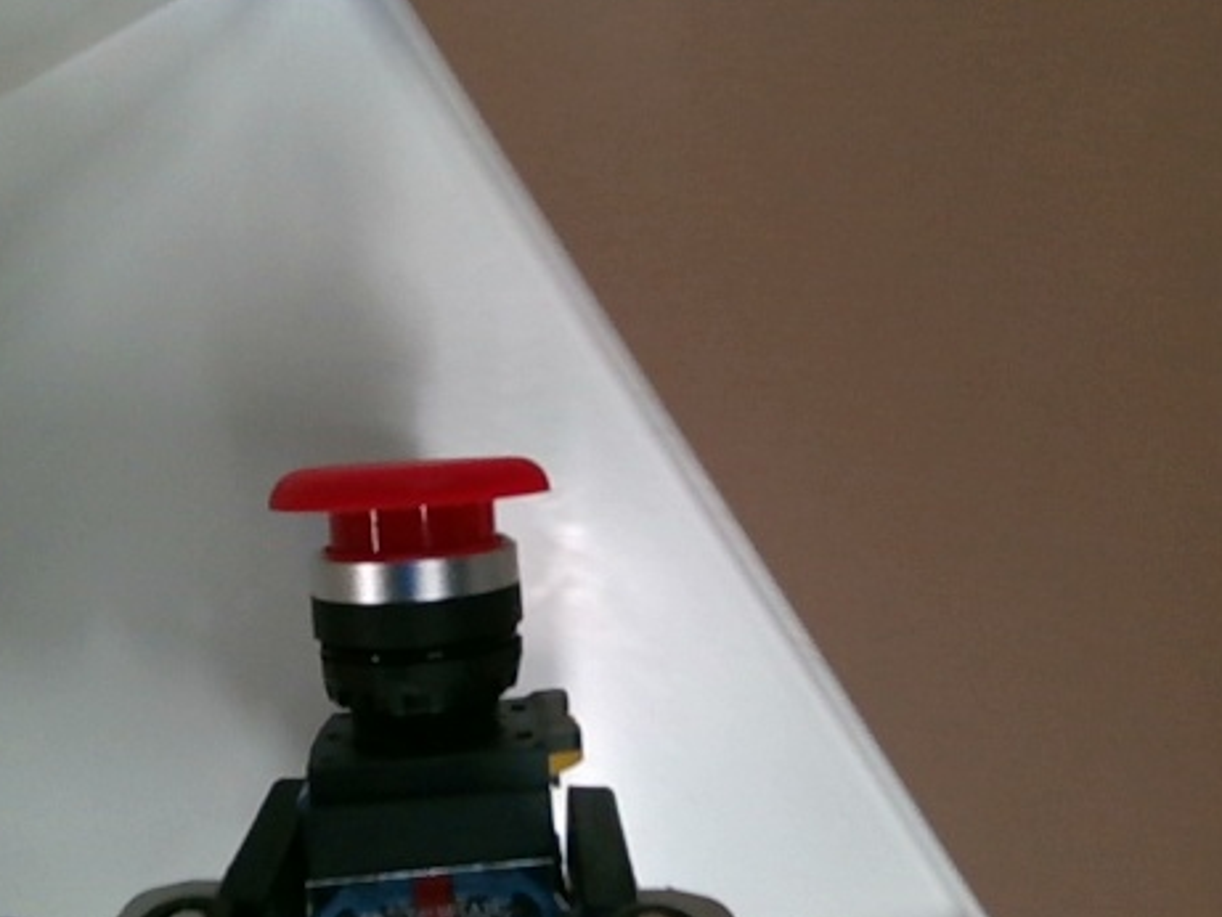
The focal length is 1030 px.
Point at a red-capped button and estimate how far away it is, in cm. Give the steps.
Position in the image: (390, 510)
Endpoints: (407, 463), (413, 559)
Apparent span = √((413 - 407)² + (559 - 463)²) = 96 px
Actual span ≈ 1.3 cm
Depth = focal length × actual span / apparent span = 1030 × 1.3 / 96 = 13.9 cm
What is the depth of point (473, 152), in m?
0.209
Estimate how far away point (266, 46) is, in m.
0.204
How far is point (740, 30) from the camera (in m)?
0.356
